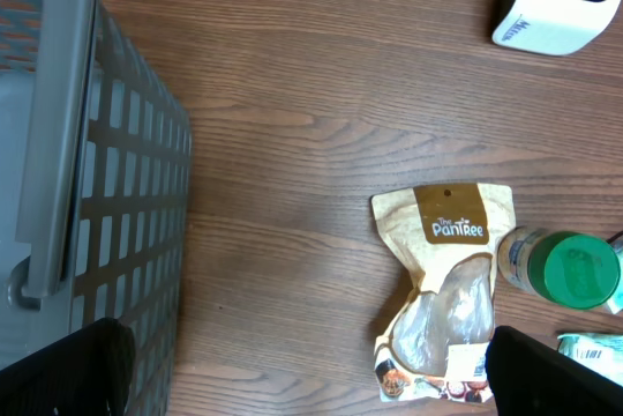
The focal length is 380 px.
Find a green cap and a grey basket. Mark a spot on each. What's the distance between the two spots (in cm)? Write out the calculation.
Green cap: at (573, 260), depth: about 32.1 cm
Grey basket: at (64, 133), depth: about 13.1 cm
Difference across the image: about 32.4 cm
Depth difference = 32.1 - 13.1 = 19.0 cm
Distance = sqrt(difference across the image^2 + depth difference^2) = sqrt(32.4^2 + 19.0^2) = 37.6 cm
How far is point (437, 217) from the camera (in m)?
0.368
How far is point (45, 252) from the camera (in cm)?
13.1
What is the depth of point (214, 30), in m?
0.403
